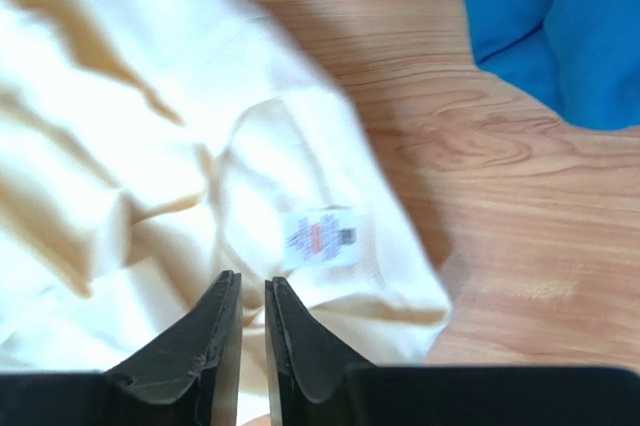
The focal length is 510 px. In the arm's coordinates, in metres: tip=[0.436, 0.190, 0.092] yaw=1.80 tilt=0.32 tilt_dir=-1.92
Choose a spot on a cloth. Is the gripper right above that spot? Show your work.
Cloth: at (617, 25)
Going straight down, the gripper lands at: (298, 156)
Gap right in the picture ≈ 0.078 m
Gap up in the picture ≈ 0.068 m
Picture right, in the arm's axes = (cos(yaw), sin(yaw)) = (cos(1.80), sin(1.80)) = (-0.227, 0.974)
Picture up, in the arm's axes = (-sin(yaw), cos(yaw)) = (-0.974, -0.227)
Move = gap right × picture right + gap up × picture up = 0.078 × (-0.227, 0.974) + 0.068 × (-0.974, -0.227) = (-0.084, 0.061) m
Goal = tip + move = (0.436, 0.190) + (-0.084, 0.061) = (0.352, 0.251) m
Length of the move = √((-0.084)² + 0.061²) = 0.104 m
Lined up (within 0.02 m)? 0.104 ≥ 0.02, so no
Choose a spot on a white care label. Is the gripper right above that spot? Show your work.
White care label: at (319, 231)
Going straight down, the gripper lands at: (298, 156)
Gap right in the picture ≈ 0.011 m
Gap up in the picture ≈ -0.035 m
Picture right, in the arm's axes = (cos(yaw), sin(yaw)) = (cos(1.80), sin(1.80)) = (-0.227, 0.974)
Picture up, in the arm's axes = (-sin(yaw), cos(yaw)) = (-0.974, -0.227)
Move = gap right × picture right + gap up × picture up = 0.011 × (-0.227, 0.974) + (-0.035) × (-0.974, -0.227) = (0.032, 0.019) m
Goal = tip + move = (0.436, 0.190) + (0.032, 0.019) = (0.468, 0.209) m
Length of the move = √(0.032² + 0.019²) = 0.037 m
Lined up (within 0.02 m)? 0.037 ≥ 0.02, so no
